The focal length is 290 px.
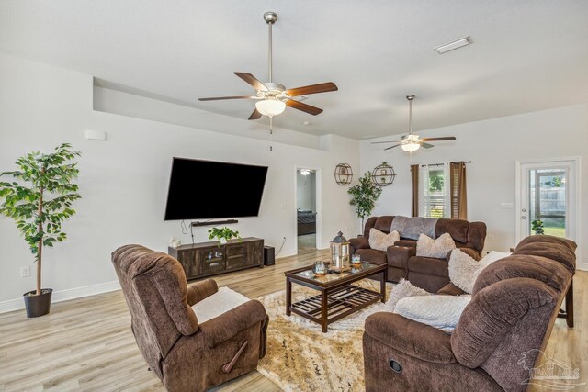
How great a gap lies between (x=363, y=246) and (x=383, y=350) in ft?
10.7

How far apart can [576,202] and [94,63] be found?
25.7 ft

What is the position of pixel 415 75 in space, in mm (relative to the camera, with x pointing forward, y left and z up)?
(3838, -1623, 1604)

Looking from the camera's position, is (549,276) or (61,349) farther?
(61,349)

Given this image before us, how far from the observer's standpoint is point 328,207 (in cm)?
729

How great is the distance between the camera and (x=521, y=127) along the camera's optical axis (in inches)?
224

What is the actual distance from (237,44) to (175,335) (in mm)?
2770

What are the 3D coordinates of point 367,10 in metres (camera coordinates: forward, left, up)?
(2.49, -0.63, 1.61)

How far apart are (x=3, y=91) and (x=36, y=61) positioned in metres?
0.51

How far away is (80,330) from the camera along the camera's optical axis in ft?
9.53

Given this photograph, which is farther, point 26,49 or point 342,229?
point 342,229

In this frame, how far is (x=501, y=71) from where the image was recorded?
370 centimetres

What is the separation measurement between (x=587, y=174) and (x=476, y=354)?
18.8 ft

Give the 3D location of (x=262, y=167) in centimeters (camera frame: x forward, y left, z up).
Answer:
(554, 61, 55)

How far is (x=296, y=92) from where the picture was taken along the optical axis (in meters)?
2.65

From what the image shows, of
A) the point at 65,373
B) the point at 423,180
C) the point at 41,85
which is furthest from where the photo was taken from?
the point at 423,180

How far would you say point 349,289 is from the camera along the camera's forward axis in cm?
387

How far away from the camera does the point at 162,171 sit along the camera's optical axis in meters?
4.57

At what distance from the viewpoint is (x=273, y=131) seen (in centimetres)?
650

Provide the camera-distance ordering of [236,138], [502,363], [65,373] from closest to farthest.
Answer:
1. [502,363]
2. [65,373]
3. [236,138]

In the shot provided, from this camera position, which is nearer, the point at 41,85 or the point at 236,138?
the point at 41,85

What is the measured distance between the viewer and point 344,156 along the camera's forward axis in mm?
7758

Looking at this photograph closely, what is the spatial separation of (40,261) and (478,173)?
762cm
